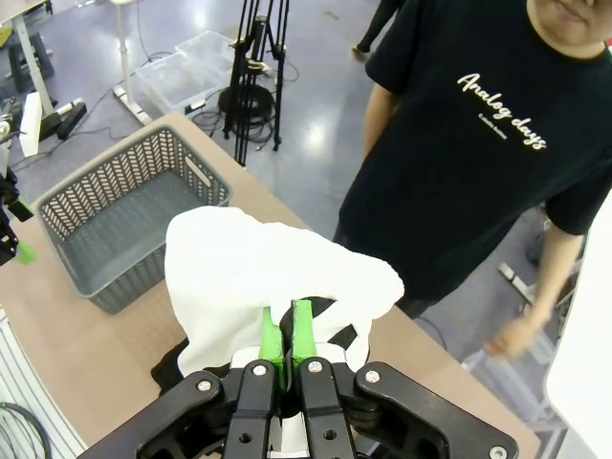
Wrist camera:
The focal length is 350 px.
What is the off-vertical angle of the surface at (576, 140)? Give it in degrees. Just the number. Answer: 3
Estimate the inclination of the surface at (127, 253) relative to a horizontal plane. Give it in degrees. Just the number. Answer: 0
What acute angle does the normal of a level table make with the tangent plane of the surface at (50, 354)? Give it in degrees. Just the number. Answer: 90
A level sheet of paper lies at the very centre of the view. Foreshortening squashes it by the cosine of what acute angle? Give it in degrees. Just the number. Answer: 32
